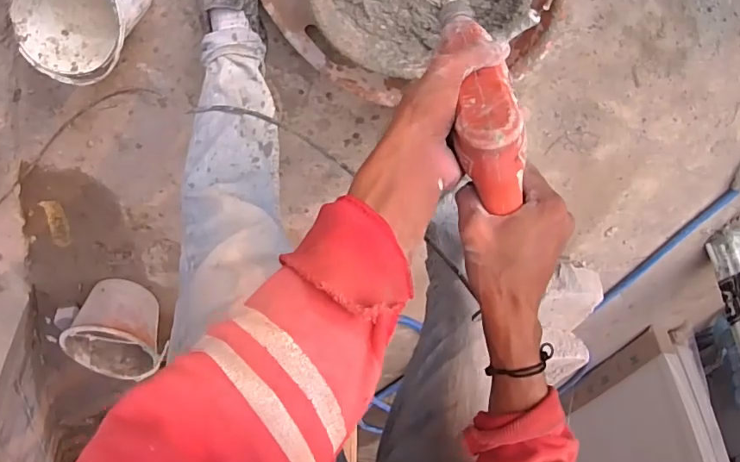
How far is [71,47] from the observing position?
2.270 feet

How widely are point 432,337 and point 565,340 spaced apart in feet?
3.02

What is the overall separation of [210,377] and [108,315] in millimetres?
1113

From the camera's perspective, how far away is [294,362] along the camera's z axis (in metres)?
0.31

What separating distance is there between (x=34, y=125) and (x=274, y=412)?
3.149 feet

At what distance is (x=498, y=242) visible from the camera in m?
0.38

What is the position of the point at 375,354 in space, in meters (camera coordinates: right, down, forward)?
(0.005, 0.080, 0.339)

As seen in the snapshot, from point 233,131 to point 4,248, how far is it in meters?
0.92

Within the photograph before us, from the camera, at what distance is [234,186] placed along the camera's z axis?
63.3cm

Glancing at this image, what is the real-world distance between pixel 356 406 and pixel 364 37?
513 mm

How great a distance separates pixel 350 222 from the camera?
34.0 cm

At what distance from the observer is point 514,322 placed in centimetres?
38.1

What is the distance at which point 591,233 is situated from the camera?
126.4cm

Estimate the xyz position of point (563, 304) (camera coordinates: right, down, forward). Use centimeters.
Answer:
(51.2, 18.9, 131.5)

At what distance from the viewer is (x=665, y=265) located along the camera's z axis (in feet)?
4.46

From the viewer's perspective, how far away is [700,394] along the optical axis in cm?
148.3

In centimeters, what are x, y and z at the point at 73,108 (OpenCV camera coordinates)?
(-58.2, -24.5, 91.2)
